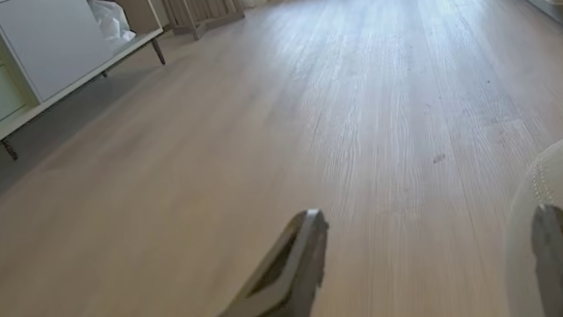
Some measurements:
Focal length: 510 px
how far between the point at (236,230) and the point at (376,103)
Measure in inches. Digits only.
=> 22.4
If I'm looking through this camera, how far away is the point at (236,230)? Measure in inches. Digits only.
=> 44.0
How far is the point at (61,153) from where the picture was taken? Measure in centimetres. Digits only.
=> 191.4
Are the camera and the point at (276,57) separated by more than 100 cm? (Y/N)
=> Y.
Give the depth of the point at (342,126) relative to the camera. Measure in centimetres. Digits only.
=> 139.4
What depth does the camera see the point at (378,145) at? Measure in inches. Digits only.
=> 48.3
